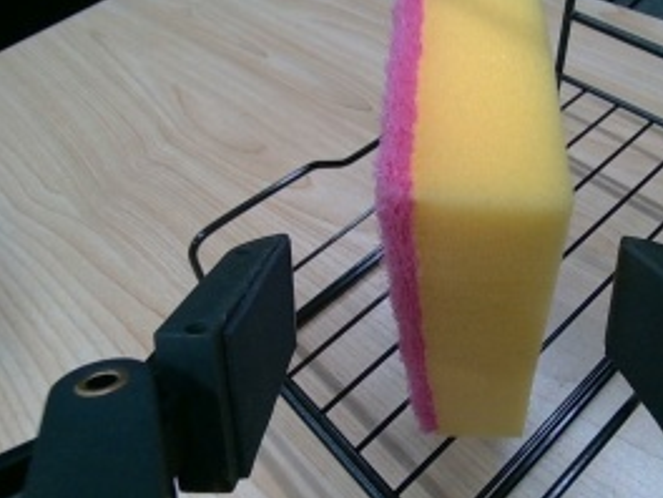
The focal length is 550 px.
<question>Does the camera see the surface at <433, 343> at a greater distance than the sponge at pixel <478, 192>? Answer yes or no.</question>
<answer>yes</answer>
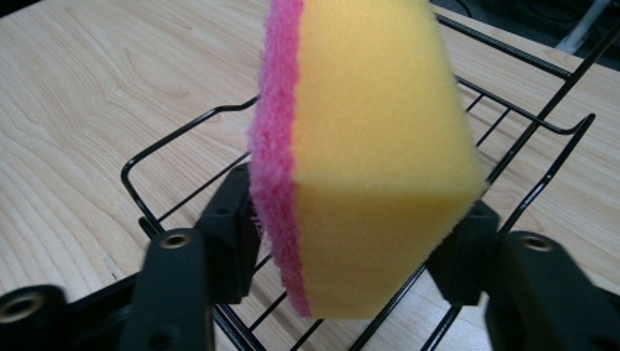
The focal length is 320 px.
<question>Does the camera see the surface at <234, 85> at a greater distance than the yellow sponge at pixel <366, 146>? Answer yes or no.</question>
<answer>yes</answer>
